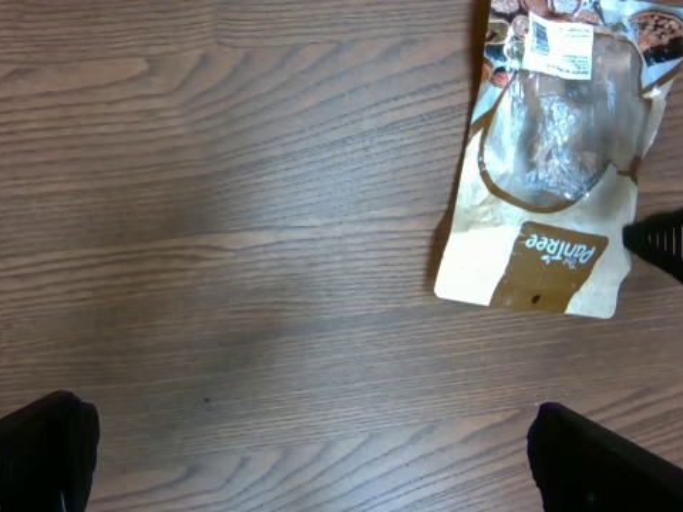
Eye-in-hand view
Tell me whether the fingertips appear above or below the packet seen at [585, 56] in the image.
below
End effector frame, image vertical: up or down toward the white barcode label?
up
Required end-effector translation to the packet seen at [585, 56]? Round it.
right by 20 cm / up by 6 cm / forward by 29 cm
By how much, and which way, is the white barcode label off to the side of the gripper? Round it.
right by 18 cm
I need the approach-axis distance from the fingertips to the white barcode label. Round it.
29 cm
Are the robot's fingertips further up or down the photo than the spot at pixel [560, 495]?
up
